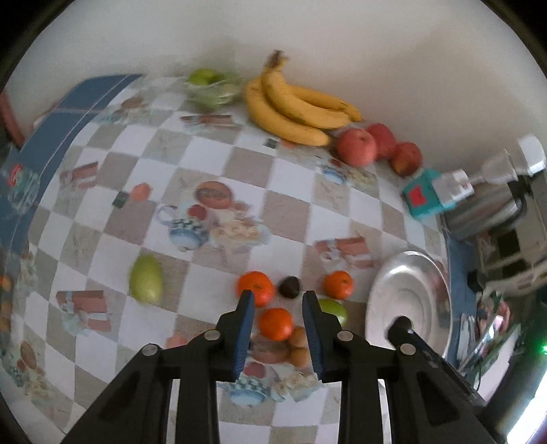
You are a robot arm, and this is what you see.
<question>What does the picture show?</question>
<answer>A black gripper reaches over a table with a patterned cloth, where various fruits, a white bowl and a teal and white bottle are set out.</answer>
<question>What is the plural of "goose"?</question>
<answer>Geese.</answer>
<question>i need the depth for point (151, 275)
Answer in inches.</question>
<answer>7.7 inches</answer>
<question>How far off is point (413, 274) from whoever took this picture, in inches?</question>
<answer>12.5 inches</answer>
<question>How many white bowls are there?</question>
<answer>One.</answer>
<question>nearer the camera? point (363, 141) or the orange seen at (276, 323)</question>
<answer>the orange seen at (276, 323)</answer>
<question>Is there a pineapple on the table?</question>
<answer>No, there isn't.</answer>
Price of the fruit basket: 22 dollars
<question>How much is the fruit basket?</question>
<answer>The fruit basket costs 22 dollars.</answer>
